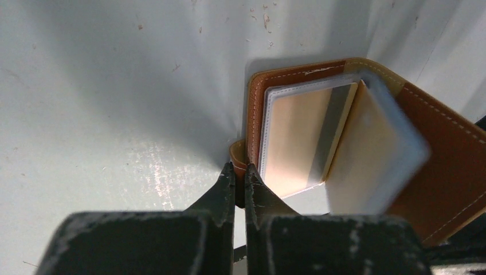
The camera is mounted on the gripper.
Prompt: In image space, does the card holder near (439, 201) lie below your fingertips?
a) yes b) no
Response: a) yes

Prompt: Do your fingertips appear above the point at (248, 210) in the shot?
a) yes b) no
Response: a) yes

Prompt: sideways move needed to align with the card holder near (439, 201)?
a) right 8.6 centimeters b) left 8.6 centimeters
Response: a) right 8.6 centimeters

